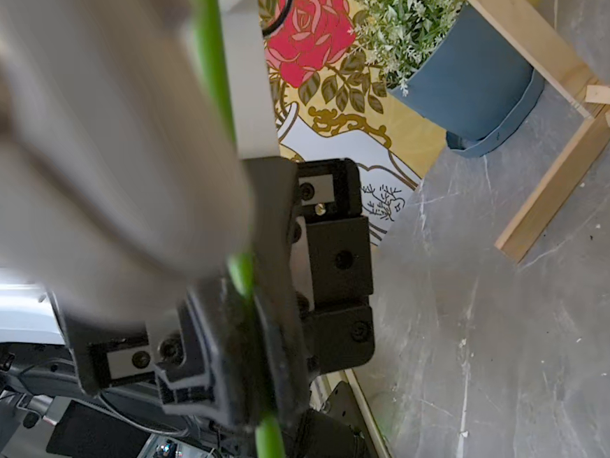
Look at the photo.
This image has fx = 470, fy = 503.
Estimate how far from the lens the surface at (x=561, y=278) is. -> 367 mm
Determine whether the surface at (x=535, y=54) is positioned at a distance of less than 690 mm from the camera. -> yep
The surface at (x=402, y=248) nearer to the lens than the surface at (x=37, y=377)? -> nope
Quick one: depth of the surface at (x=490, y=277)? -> 435 mm
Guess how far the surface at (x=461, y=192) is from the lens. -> 554 mm
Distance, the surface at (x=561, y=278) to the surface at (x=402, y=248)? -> 250 mm
